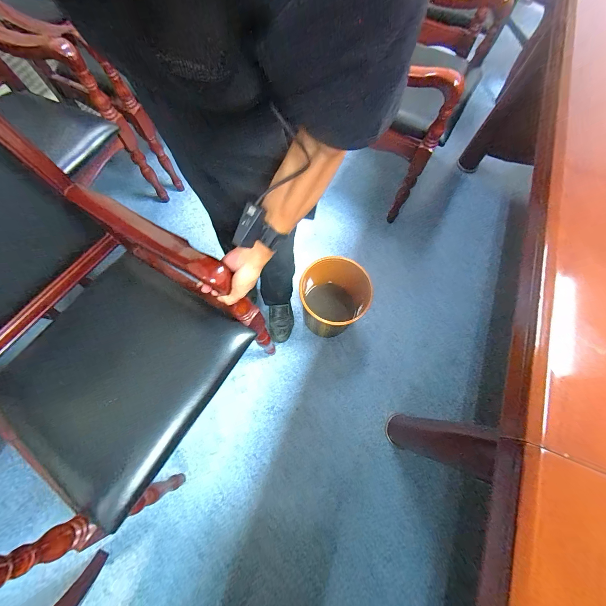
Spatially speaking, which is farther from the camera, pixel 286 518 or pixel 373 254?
pixel 373 254

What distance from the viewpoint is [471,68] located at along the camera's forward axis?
43.93 inches

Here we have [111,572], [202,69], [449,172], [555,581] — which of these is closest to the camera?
[555,581]

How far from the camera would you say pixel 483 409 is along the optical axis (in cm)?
106.9

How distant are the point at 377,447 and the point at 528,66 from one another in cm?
213.9

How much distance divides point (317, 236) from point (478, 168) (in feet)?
3.63

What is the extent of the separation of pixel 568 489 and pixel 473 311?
1.06 metres

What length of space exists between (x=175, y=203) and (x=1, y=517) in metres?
1.37

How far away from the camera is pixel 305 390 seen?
1088mm

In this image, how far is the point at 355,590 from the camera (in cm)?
89.6

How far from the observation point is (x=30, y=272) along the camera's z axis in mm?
662

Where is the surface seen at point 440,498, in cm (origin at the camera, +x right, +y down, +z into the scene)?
(50.2, 71.1, 96.4)

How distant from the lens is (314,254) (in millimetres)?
1340

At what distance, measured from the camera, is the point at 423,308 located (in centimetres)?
125.5

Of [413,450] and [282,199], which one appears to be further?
[413,450]

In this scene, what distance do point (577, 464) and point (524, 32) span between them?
7.430ft

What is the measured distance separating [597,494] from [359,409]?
796 mm

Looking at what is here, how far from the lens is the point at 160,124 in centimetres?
50.4

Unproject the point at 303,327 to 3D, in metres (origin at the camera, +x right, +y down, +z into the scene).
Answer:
(0.001, 0.107, 1.170)

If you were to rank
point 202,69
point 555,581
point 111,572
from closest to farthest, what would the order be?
point 555,581, point 202,69, point 111,572

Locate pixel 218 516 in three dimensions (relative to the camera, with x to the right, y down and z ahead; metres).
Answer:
(-0.300, 0.762, 0.943)

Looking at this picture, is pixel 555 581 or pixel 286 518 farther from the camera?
pixel 286 518

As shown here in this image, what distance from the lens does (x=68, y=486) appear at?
1.817 ft
